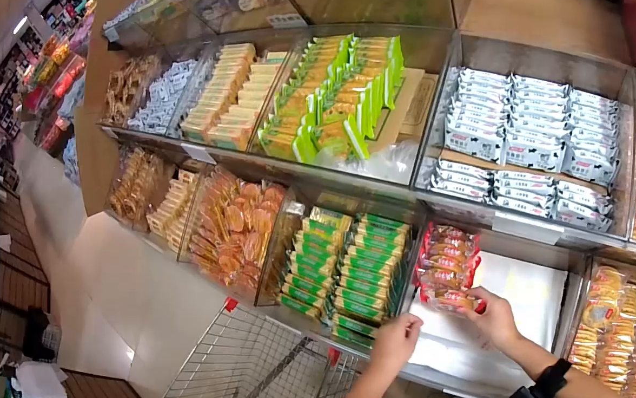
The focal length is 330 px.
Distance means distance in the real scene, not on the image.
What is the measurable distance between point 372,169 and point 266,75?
33.6cm

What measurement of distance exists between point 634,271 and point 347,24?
79.0 cm

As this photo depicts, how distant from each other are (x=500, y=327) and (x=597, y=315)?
23.0 centimetres

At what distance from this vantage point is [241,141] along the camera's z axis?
60.4cm

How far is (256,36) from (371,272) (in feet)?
2.004

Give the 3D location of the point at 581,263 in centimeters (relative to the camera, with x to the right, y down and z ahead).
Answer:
(44.5, 11.4, 43.3)

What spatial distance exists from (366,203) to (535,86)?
16.31 inches

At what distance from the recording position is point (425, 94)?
1.787 ft

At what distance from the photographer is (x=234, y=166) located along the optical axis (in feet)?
2.706

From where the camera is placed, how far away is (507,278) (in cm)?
53.9

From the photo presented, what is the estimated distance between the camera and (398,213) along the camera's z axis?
66.8 centimetres

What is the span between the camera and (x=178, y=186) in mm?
1049

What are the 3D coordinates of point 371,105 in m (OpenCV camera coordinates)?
(0.084, -0.153, 0.523)

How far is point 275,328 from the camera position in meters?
1.003

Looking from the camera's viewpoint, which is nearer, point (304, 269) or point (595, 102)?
point (595, 102)

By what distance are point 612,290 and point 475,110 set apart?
0.409m

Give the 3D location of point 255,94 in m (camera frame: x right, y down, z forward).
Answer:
(-0.138, -0.215, 0.669)

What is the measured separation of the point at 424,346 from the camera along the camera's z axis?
22.71 inches

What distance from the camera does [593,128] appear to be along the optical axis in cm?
38.0
